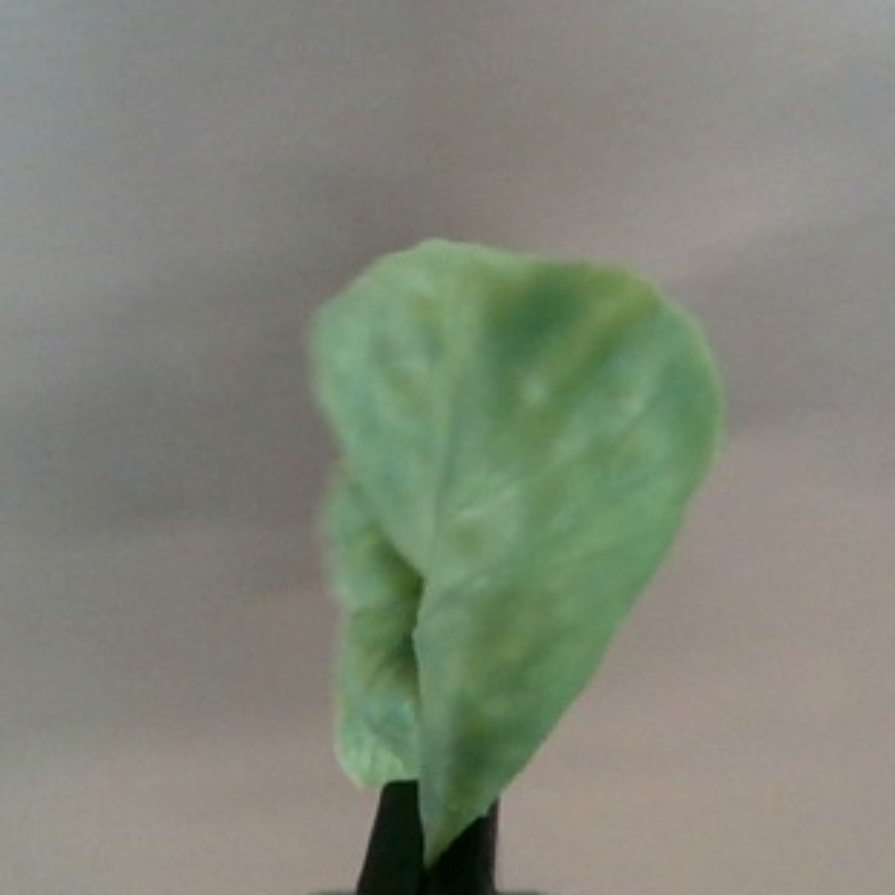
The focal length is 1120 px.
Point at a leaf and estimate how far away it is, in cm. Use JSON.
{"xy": [522, 410], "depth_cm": 14.6}
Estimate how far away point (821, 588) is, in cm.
30.2
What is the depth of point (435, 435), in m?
0.149
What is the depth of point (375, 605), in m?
0.164
